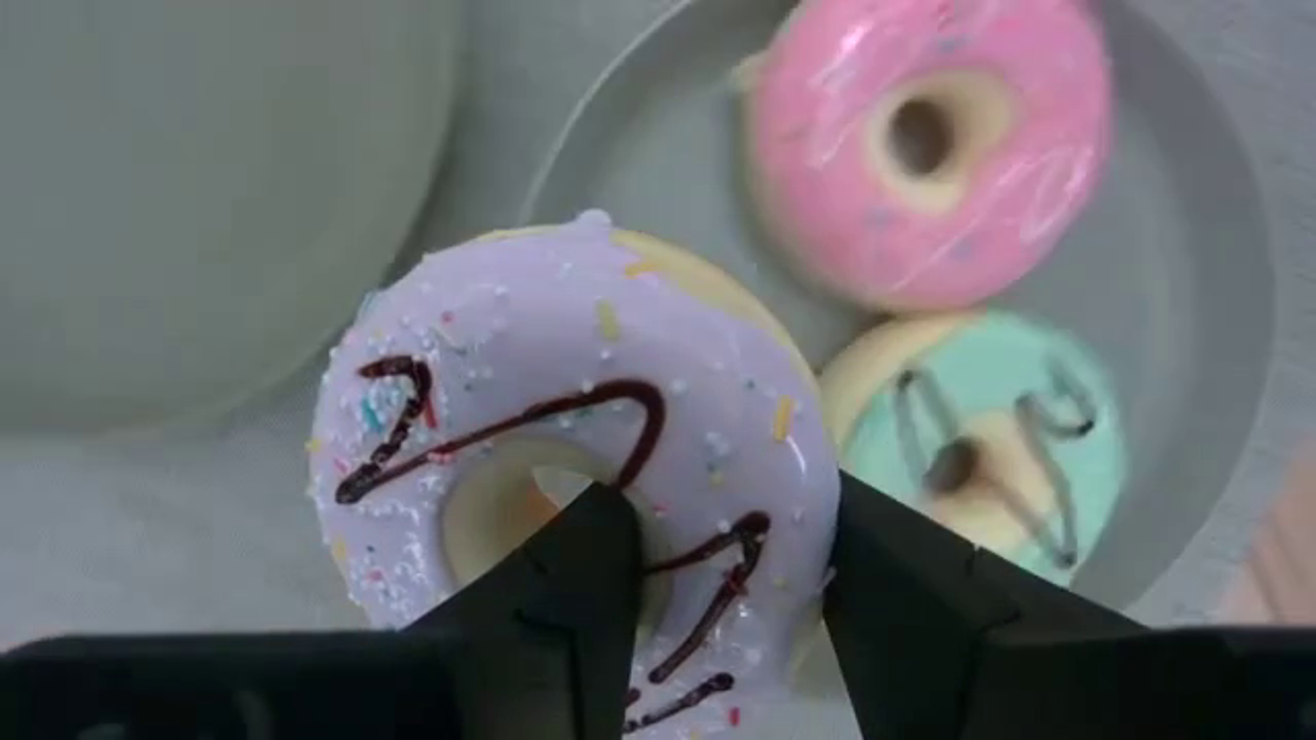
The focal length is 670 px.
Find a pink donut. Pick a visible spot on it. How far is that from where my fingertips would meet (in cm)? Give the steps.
Where the fingertips would meet: at (724, 486), depth ≈ 10.9 cm
Pink donut: at (967, 75), depth ≈ 14.8 cm
Ahead = object depth - fingertip depth = 14.8 - 10.9 = 3.9 cm
Right of the fingertips ≈ 5.8 cm
Down from the fingertips ≈ -8.5 cm
Straight-line distance = √(ahead² + right² + down²) = √(3.9² + 5.8² + (-8.5)²) = 11.0 cm
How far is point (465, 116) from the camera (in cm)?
17.7
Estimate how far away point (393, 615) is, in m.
0.101
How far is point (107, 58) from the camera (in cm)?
17.0
